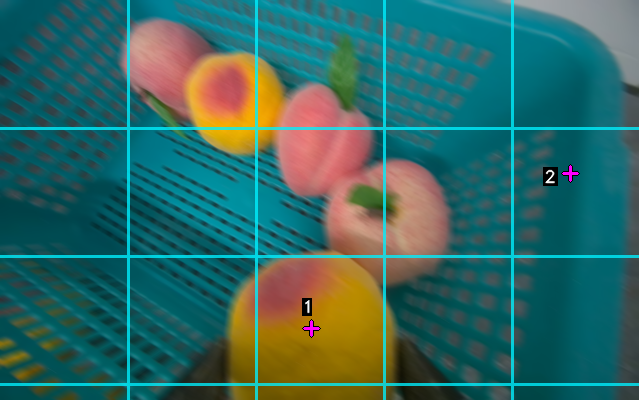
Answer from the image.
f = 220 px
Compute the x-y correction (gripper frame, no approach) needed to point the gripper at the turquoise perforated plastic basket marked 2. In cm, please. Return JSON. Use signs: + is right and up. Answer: {"right_cm": 11.0, "up_cm": 5.4}
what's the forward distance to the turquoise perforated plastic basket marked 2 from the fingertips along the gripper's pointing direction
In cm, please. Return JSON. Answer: {"estimate_cm": 2.9}
